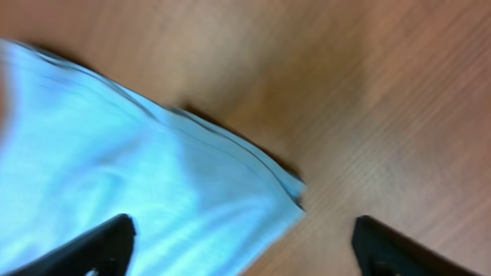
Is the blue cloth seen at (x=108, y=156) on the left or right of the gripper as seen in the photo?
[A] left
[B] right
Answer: A
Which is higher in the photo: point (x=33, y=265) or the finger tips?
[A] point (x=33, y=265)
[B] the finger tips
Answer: B
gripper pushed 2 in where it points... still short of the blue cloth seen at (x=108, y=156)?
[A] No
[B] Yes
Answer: B
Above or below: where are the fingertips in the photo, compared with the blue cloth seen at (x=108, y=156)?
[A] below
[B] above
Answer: A
